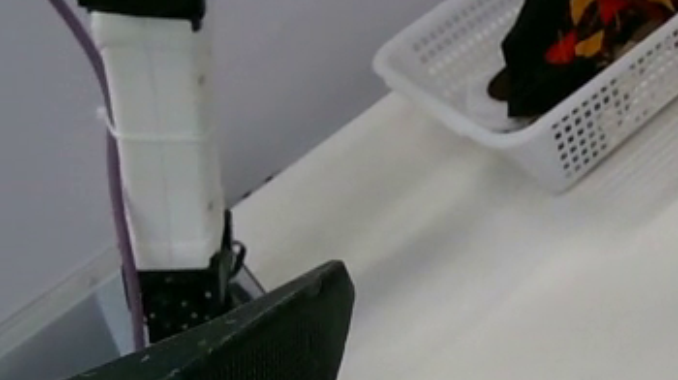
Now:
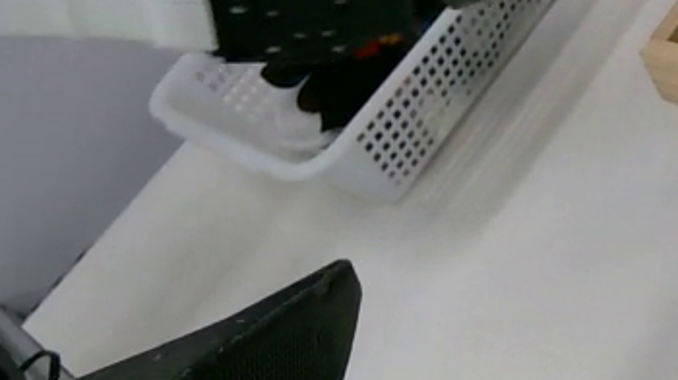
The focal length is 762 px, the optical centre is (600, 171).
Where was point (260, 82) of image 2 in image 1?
[462, 62]
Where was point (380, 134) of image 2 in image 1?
[569, 128]
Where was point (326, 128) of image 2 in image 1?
[512, 115]
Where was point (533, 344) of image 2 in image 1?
[666, 338]
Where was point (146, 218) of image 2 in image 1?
[333, 157]
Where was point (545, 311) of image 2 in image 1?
out of view
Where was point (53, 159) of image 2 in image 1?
[269, 91]
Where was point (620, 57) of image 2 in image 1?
out of view
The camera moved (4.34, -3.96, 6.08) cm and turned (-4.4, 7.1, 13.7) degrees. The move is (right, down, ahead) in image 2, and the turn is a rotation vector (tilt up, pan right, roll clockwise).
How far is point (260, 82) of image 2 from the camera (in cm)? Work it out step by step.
Match in image 1: (462, 62)
Lens distortion: small
With the camera's turn undone = (462, 62) rotated by (4.4, -7.1, -13.7) degrees = (330, 47)
Parallax in x = 330 - 260 = 70 px
Pixels from centre = 330 - 600 = -270 px
Depth = (focal length * move right - pixels from centre * move ahead) / parallax = (762 * 4.34 - (-270) * 6.08) / 70 = (3307.08 - (-1641.6)) / 70 = 4948.68 / 70 = 70.7 cm
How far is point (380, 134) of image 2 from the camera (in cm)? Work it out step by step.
Match in image 1: (569, 128)
Lens distortion: small
With the camera's turn undone = (569, 128) rotated by (4.4, -7.1, -13.7) degrees = (457, 89)
Parallax in x = 457 - 380 = 77 px
Pixels from centre = 457 - 600 = -143 px
Depth = (focal length * move right - pixels from centre * move ahead) / parallax = (762 * 4.34 - (-143) * 6.08) / 77 = (3307.08 - (-869.44)) / 77 = 4176.52 / 77 = 54.2 cm
